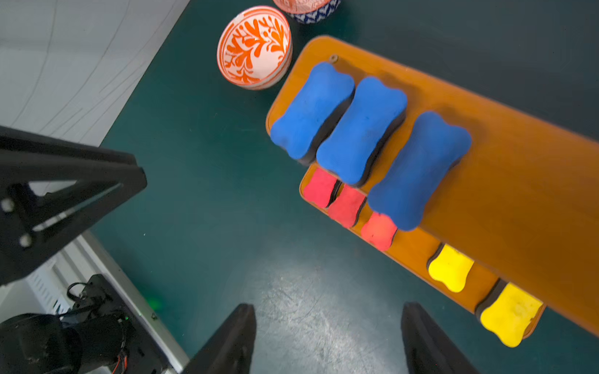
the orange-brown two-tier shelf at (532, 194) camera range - 5.6 inches
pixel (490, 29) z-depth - 11.9 inches
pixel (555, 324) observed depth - 9.1 inches
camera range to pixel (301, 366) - 12.3 inches
